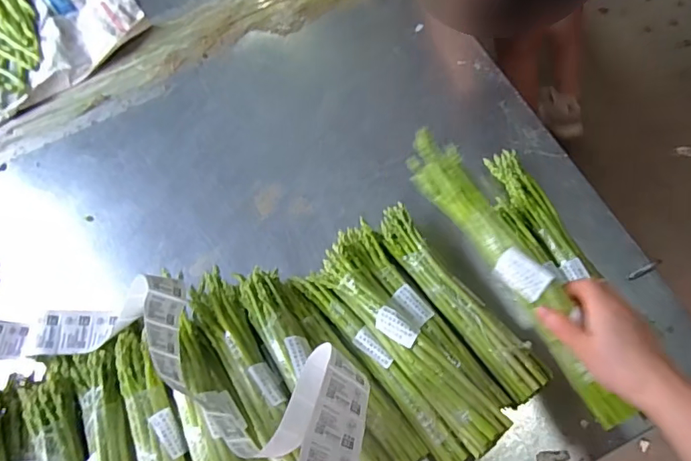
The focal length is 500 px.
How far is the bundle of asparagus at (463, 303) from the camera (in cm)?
58.5
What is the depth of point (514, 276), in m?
0.470
